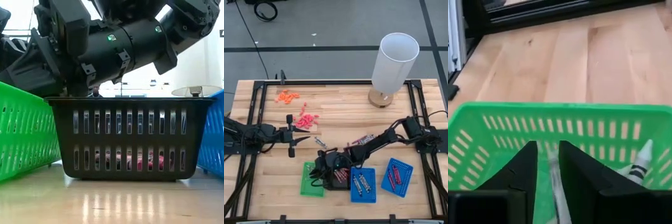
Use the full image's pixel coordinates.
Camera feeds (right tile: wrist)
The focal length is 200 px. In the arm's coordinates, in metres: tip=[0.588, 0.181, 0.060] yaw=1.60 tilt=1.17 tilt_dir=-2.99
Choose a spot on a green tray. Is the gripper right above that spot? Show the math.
Green tray: at (519, 115)
Spot straight below the gripper: (568, 194)
Offset right in the picture ≈ -0.025 m
Offset up in the picture ≈ 0.043 m
Picture right, in the arm's axes = (cos(yaw), sin(yaw)) = (cos(1.60), sin(1.60)) = (-0.029, 1.000)
Picture up, in the arm's axes = (-sin(yaw), cos(yaw)) = (-1.000, -0.029)
Move = offset right · picture right + offset up · picture up = -0.025 · (-0.029, 1.000) + 0.043 · (-1.000, -0.029) = (-0.042, -0.026) m
Goal = tip + move = (0.588, 0.181) + (-0.042, -0.026) = (0.546, 0.155) m
Distance to move = √((-0.042)² + (-0.026)²) = 0.049 m
Lined up (within 0.02 m)? 0.049 ≥ 0.02, so no
